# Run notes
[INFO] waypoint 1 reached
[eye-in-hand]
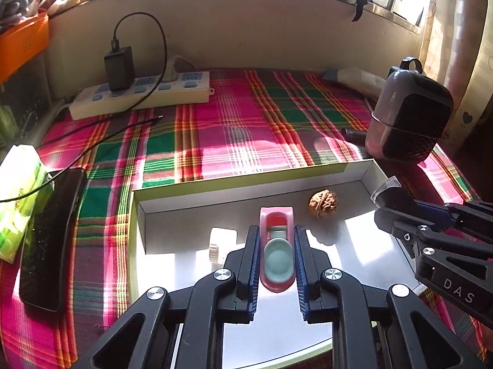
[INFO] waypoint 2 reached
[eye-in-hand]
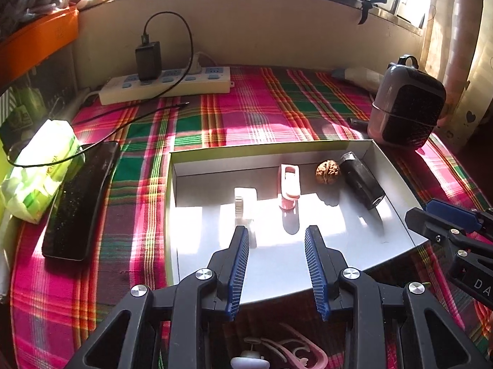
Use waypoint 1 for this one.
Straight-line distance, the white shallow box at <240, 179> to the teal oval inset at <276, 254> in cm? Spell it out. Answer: Nine centimetres
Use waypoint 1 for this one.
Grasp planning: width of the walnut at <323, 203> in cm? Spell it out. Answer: Three centimetres
